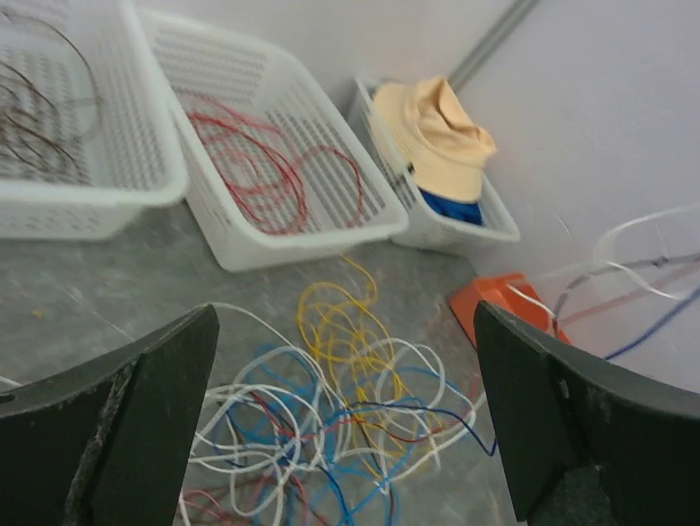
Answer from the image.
- What's the z-distance of point (356, 147) from the camera?
Options: 46in | 24in | 87in | 13in
- 24in
- nearer the camera? point (193, 379) or point (597, 296)
Options: point (193, 379) | point (597, 296)
- point (193, 379)
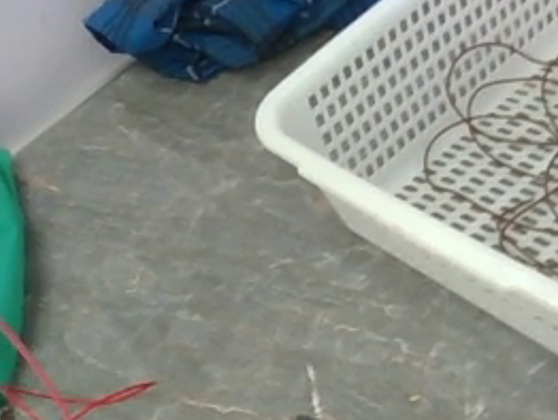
- What's the z-distance of point (99, 73) from the camera?
Options: 63in | 123in | 243in | 32in
- 32in
- nearer the camera? point (516, 114) or point (531, 248)
Options: point (531, 248) | point (516, 114)
- point (531, 248)
